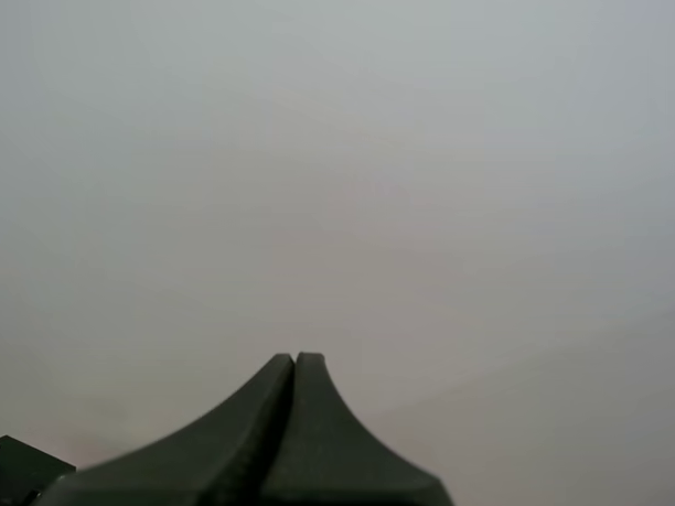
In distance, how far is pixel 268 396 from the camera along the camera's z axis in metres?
0.086

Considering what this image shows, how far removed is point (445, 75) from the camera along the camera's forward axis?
1.118 feet

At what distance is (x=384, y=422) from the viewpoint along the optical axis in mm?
476

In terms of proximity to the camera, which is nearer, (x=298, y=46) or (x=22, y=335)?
(x=298, y=46)

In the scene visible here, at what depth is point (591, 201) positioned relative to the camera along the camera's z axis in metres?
0.349

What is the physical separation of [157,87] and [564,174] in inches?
14.36

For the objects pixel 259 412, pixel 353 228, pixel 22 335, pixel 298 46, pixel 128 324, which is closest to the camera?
pixel 259 412

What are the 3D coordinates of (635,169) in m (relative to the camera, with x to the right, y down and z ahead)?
(0.239, -0.067, 0.334)

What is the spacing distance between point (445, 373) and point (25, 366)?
552 millimetres

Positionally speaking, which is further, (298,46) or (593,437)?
(593,437)

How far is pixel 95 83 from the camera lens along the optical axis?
0.401 metres

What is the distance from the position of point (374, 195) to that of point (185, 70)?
7.94 inches

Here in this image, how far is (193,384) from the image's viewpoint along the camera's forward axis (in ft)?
1.704

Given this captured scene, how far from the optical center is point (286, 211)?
0.408 metres

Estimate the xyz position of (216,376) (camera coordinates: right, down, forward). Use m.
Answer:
(-0.142, 0.146, 0.505)

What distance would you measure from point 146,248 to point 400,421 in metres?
0.335

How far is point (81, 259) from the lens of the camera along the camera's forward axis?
1.584ft

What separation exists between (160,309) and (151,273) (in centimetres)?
4.4

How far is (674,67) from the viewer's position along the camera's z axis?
308 mm

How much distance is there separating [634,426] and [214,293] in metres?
0.446

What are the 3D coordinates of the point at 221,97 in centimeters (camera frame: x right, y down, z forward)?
(-10.4, -13.9, 38.2)

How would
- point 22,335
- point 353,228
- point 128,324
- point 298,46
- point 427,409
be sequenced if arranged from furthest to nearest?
point 22,335 → point 128,324 → point 427,409 → point 353,228 → point 298,46
